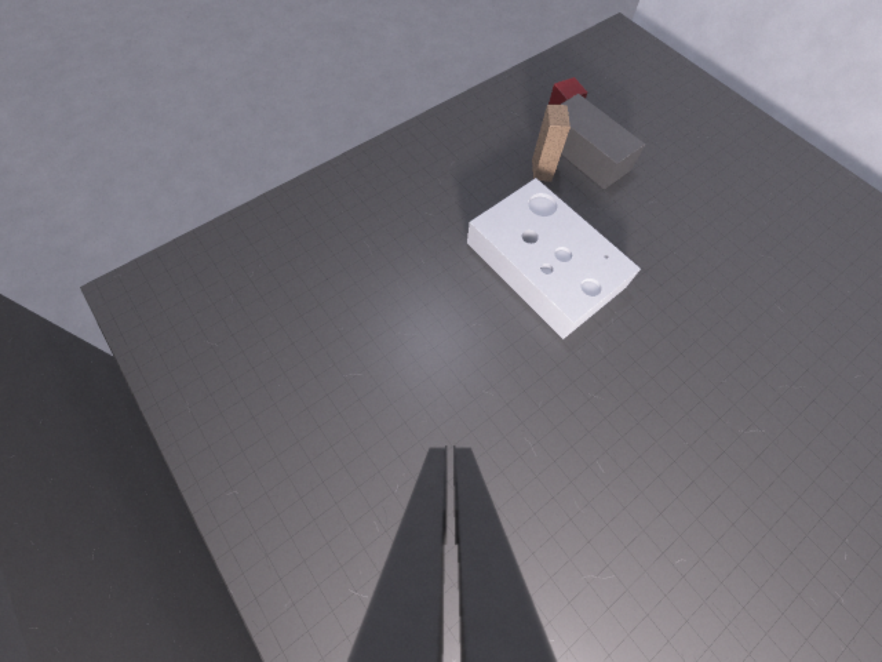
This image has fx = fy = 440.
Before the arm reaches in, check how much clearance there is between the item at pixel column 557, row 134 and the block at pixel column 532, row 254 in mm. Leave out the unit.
34
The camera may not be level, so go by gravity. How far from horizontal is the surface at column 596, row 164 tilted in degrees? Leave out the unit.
90
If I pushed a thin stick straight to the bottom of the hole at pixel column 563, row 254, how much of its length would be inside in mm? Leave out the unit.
5
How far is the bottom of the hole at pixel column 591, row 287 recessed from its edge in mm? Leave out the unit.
5
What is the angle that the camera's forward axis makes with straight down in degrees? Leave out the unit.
24
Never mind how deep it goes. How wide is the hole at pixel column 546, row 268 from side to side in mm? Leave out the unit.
14
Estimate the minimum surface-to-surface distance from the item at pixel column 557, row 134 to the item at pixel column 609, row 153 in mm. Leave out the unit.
22
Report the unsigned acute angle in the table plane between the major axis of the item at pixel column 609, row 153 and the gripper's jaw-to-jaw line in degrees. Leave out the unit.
51
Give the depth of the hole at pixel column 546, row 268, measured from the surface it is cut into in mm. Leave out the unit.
7
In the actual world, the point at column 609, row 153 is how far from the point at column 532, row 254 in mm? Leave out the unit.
182
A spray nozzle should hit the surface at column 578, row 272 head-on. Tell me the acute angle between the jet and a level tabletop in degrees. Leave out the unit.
89
